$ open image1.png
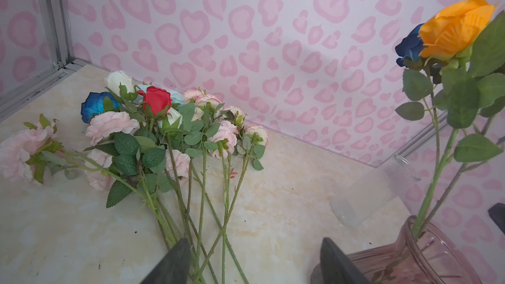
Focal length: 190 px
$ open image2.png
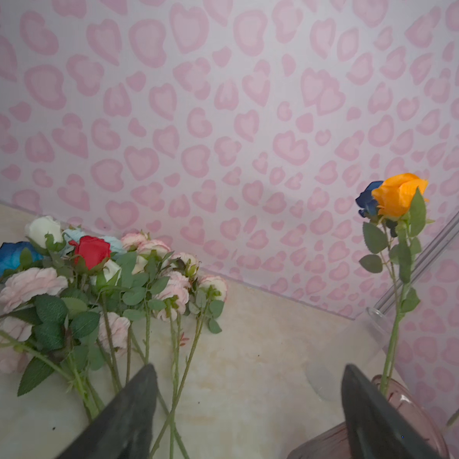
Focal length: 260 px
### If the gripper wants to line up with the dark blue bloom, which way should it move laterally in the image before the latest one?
Left.

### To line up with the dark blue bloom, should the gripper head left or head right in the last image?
Right.

